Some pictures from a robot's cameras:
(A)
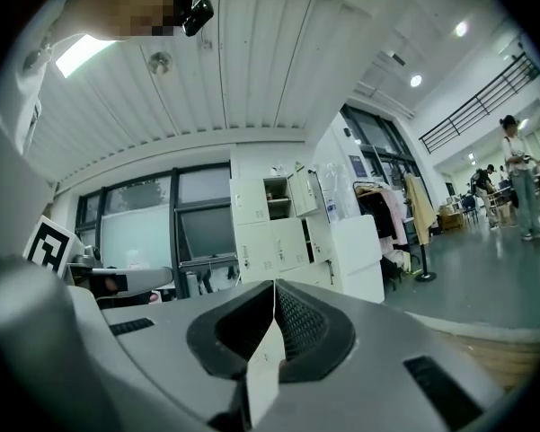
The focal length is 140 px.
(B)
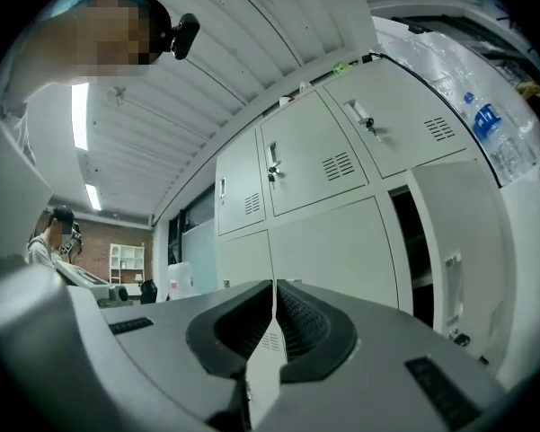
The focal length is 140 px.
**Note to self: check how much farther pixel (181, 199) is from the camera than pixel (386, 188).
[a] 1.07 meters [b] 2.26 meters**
b

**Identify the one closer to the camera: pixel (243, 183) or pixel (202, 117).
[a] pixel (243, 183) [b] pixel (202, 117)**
a

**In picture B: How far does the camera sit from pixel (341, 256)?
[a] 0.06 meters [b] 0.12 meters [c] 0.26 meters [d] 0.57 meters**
c

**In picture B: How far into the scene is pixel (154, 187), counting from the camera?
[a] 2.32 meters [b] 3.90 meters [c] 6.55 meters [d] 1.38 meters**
a

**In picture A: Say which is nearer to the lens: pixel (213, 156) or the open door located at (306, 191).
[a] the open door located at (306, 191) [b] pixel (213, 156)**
a

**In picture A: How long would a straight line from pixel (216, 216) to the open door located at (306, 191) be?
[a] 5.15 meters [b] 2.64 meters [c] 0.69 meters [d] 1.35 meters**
d

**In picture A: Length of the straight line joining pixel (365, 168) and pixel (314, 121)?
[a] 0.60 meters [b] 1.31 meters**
b

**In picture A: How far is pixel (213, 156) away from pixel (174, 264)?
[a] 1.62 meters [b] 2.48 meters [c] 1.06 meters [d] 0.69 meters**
a

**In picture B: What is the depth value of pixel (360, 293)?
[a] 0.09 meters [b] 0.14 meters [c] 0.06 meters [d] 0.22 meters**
d

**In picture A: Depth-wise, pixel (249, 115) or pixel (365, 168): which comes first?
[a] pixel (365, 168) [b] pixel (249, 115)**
b

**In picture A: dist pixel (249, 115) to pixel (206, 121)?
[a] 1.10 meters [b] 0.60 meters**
b

